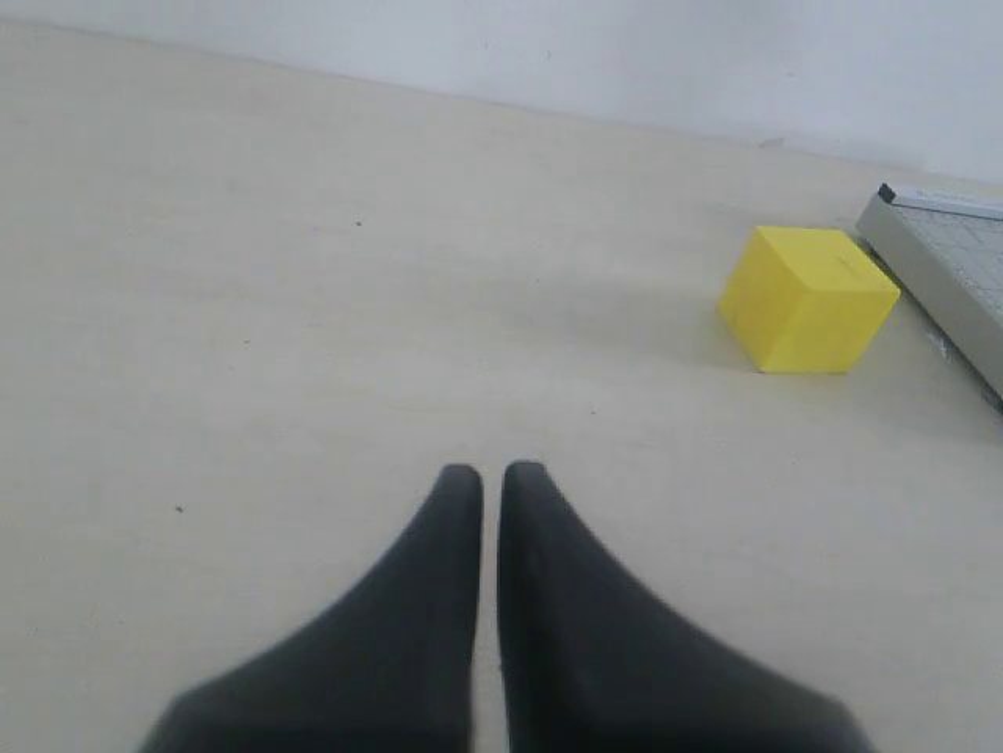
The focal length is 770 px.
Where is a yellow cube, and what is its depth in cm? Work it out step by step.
Pixel: (806, 301)
Edges: (740, 261), (867, 343)
Apparent size = √((867 - 740)² + (343 - 261)²) = 151 px
Physical size ≈ 8.3 cm
Depth = focal length × physical size / apparent size = 770 × 8.3 / 151 = 42.3 cm
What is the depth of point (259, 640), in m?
0.262
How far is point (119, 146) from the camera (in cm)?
49.2
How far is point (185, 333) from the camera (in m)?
0.370
